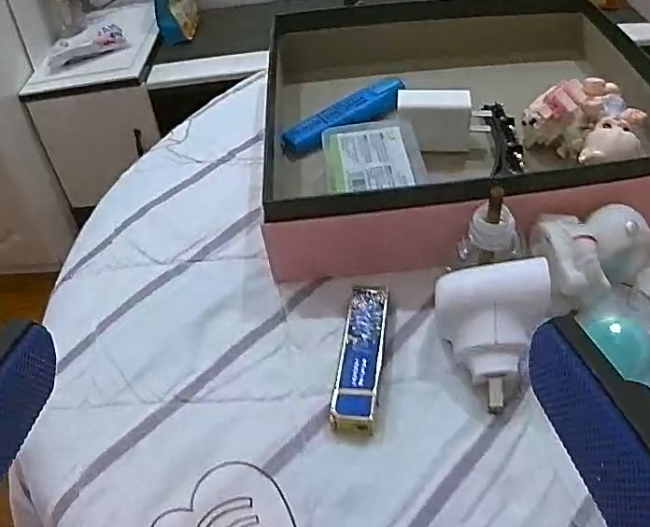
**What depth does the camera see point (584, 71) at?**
43.9 cm

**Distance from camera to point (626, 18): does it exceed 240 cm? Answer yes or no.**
No

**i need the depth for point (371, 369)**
26.8 cm

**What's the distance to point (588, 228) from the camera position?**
27.7 cm

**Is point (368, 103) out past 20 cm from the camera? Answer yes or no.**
Yes

